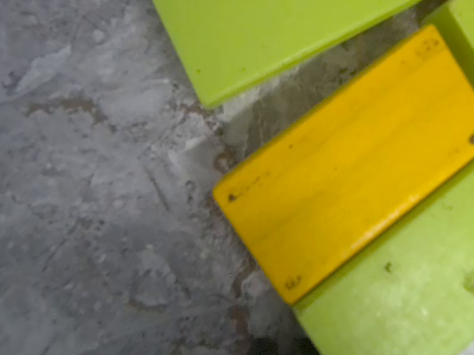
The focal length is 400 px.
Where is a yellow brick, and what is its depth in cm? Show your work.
Location: (329, 184)
Edges: (248, 247), (467, 82)
Size in pixels = sqrt((467 - 248)^2 + (247 - 82)^2) = 274 px
Actual size ≈ 5.9 cm
Depth = focal length * actual size / size in pixels = 400 * 5.9 / 274 = 8.6 cm
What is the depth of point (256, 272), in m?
0.089
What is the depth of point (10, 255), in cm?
8.4
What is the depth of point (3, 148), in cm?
8.3
